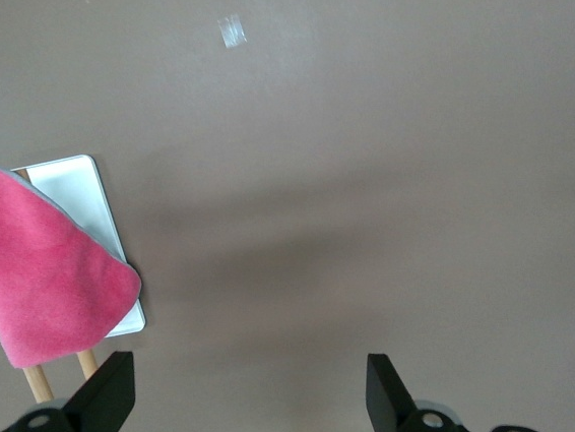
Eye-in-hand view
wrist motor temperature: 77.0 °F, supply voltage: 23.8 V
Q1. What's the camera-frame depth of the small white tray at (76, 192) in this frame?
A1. 0.472 m

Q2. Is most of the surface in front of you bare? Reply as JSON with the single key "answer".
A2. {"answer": "yes"}

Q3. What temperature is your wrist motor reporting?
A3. 77.0 °F

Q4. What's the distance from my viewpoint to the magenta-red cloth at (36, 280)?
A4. 0.377 m

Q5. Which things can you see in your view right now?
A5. I can see a pink cloth, a white tray partly under it, wooden sticks, a small shiny scrap and the black fingers of my gripper.

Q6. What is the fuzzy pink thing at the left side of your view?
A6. It is a soft pink cloth.

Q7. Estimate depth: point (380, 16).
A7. 0.444 m

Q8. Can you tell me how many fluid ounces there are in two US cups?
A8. There are 16 US fluid ounces in two US cups.

